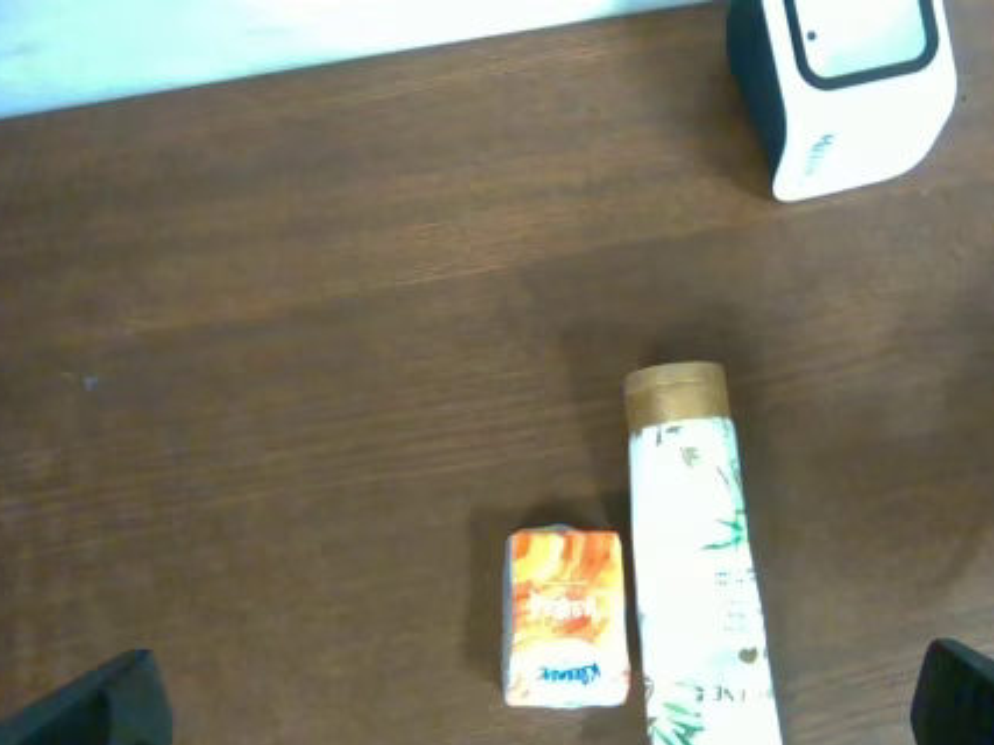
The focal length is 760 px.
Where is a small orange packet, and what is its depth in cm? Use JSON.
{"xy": [569, 671], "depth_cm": 33.3}
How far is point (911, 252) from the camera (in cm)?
41.4
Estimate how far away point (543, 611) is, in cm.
33.8
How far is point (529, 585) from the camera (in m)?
0.341
